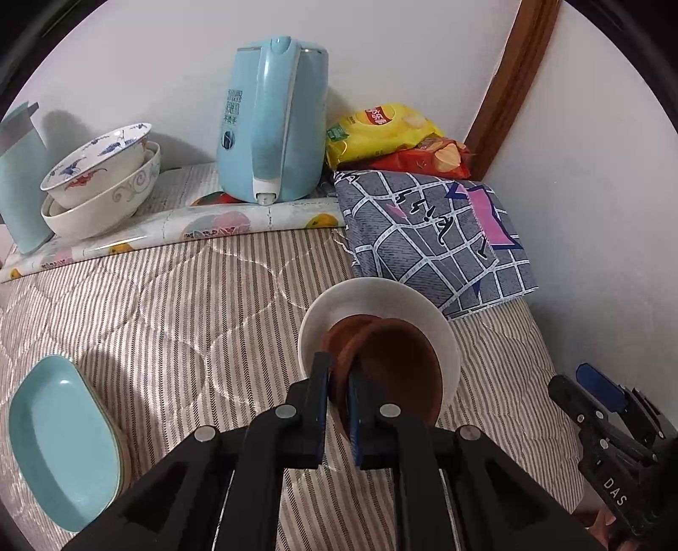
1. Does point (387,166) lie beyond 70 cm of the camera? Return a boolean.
False
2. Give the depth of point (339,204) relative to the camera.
About 27.9 cm
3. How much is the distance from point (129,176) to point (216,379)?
About 23.6 cm
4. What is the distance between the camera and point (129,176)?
About 19.6 cm
